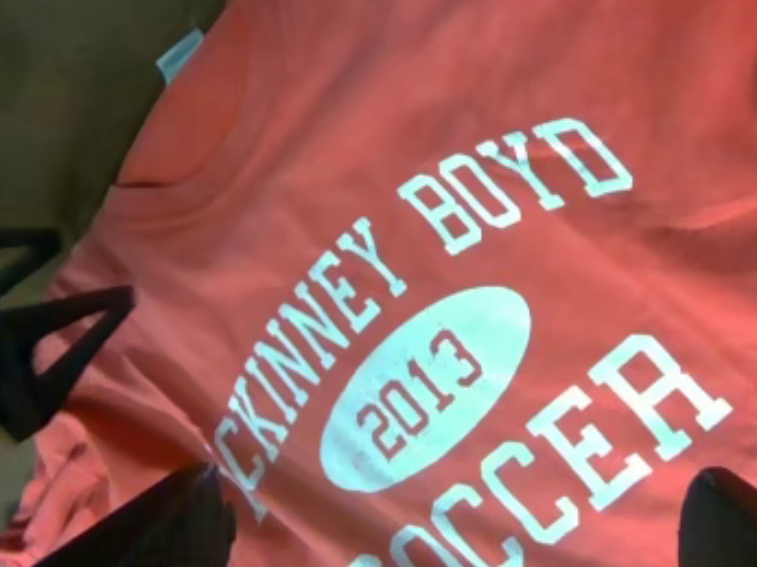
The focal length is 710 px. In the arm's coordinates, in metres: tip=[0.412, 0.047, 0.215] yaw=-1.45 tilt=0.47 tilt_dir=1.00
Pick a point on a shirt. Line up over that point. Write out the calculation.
Shirt: at (569, 233)
Where the gripper would land: (644, 259)
Offset right in the image ~ -0.031 m
Offset up in the image ~ 0.010 m
Image right, in the arm's axes = (cos(yaw), sin(yaw)) = (cos(-1.45), sin(-1.45)) = (0.121, -0.993)
Image up, in the arm's axes = (-sin(yaw), cos(yaw)) = (0.993, 0.121)
Move = offset right * image right + offset up * image up = -0.031 * (0.121, -0.993) + 0.010 * (0.993, 0.121) = (0.006, 0.032) m
Target = tip + move = (0.412, 0.047) + (0.006, 0.032) = (0.418, 0.079) m
Distance to move = sqrt(0.006**2 + 0.032**2) = 0.033 m
Lined up to begin with (within 0.02 m)? 0.033 >= 0.02, so no
